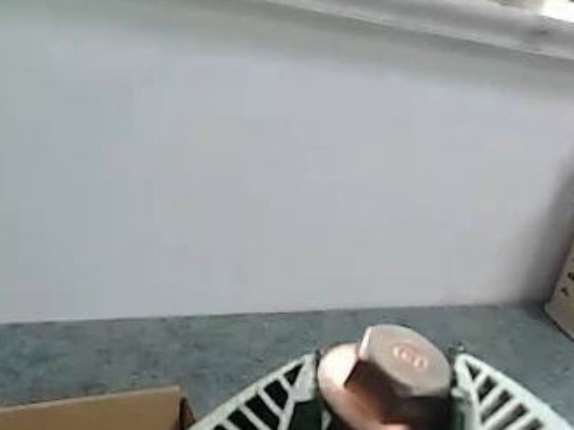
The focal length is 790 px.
I'm trying to tell which is farther from the camera, the copper-coloured bolt at [383, 385] or the white wall at [172, 151].
1: the copper-coloured bolt
2: the white wall
2: the white wall

Which has the larger distance to the camera, point [564, 353] or point [185, 409]?
1: point [185, 409]
2: point [564, 353]
2: point [564, 353]

For this image, determine the depth of point [241, 372].
1: 29.0 centimetres
2: 54.4 centimetres
2: 54.4 centimetres

which of point [383, 409] and point [185, 93] does the camera see from farther away
1: point [383, 409]
2: point [185, 93]
2: point [185, 93]

